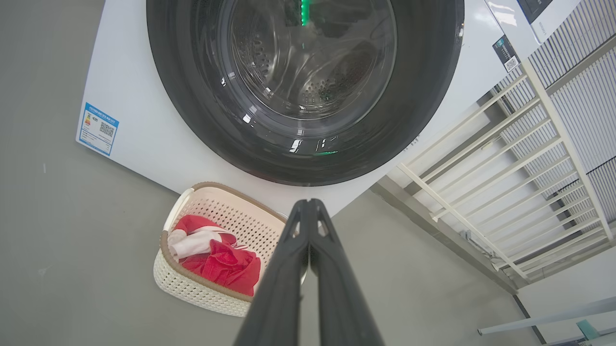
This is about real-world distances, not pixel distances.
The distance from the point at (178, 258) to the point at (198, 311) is 13.2 centimeters.
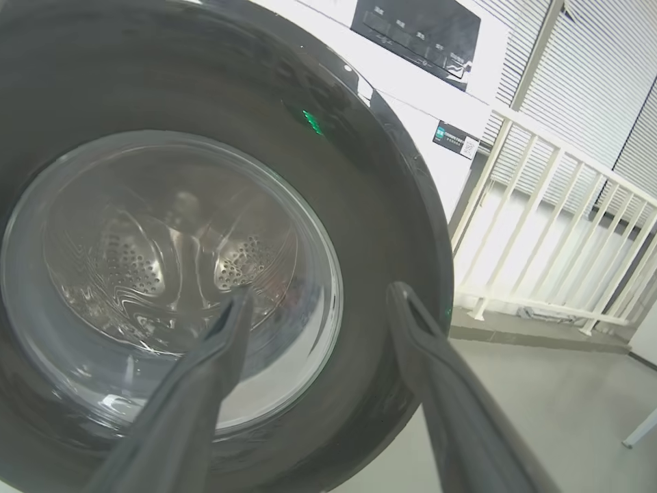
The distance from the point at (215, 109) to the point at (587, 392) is 206.3 centimeters.
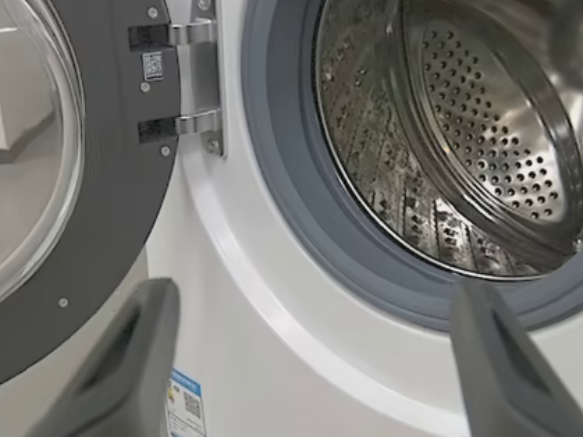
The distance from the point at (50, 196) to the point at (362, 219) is 27.4 centimeters.
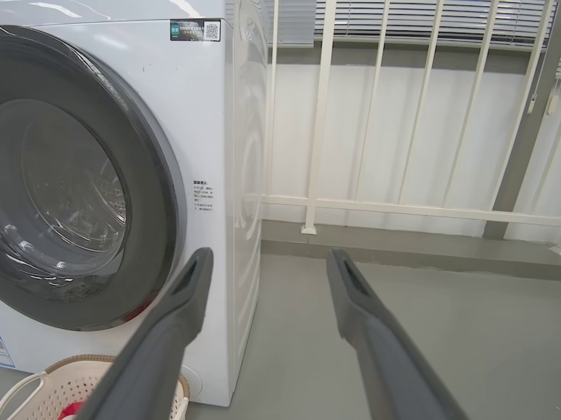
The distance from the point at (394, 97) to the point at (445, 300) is 92.3 centimeters.
